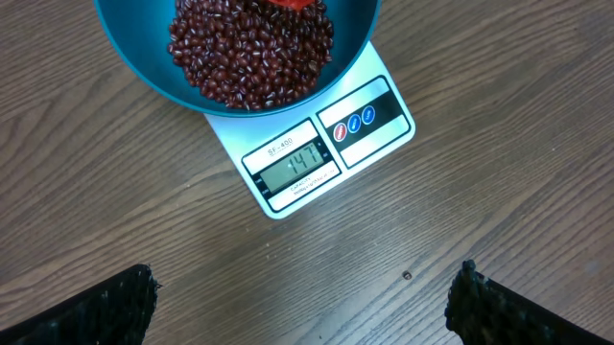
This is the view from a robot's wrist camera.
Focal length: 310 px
Query: How far is the bean-filled bowl near (x=240, y=57) from the fingertips, broken down into sideways, up-down and forward-back?
Result: left by 4.7 cm, up by 4.9 cm, forward by 15.9 cm
Query: What left/right and up/down correction puts the blue bowl near (x=135, y=19) dead ahead of the jaws?
Result: left by 11.4 cm, up by 7.4 cm
Query: Please report the distance between the fingertips and the white scale near (x=299, y=149).
Result: approx. 17.7 cm
Query: Robot, how far forward along the tool axis is the blue bowl near (x=135, y=19) from your fingertips?
Result: approx. 15.8 cm
